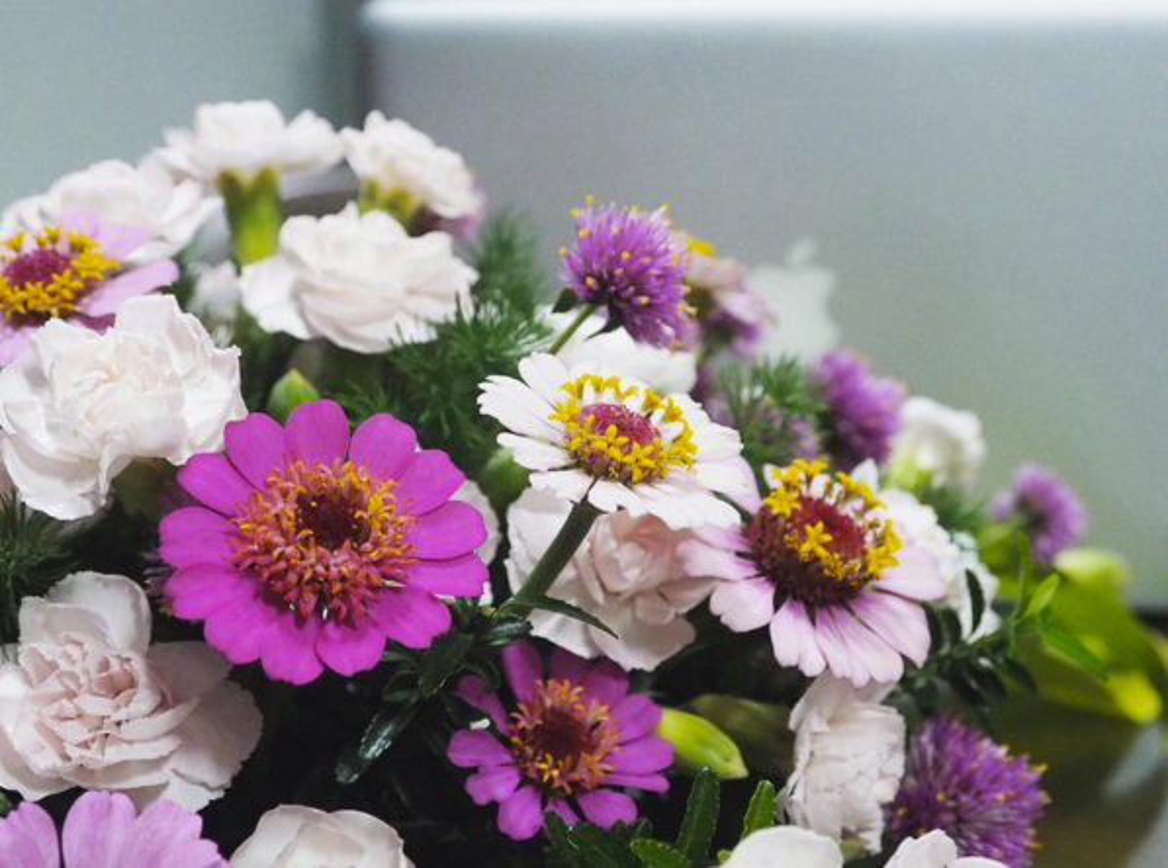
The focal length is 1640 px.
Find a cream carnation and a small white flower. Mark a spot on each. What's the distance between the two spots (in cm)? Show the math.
Cream carnation: at (357, 282), depth ≈ 33.1 cm
Small white flower: at (617, 442), depth ≈ 27.5 cm
Gap across the image ≈ 6.1 cm
Depth gap = 33.1 - 27.5 = 5.6 cm
Distance = sqrt(gap across the image^2 + depth gap^2) = sqrt(6.1^2 + 5.6^2) = 8.3 cm
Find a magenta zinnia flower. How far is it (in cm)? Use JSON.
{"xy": [321, 542], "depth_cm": 26.6}
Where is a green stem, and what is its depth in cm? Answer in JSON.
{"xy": [554, 558], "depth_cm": 28.4}
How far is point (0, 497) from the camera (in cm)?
29.5
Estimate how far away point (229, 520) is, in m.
0.264
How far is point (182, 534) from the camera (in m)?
0.262
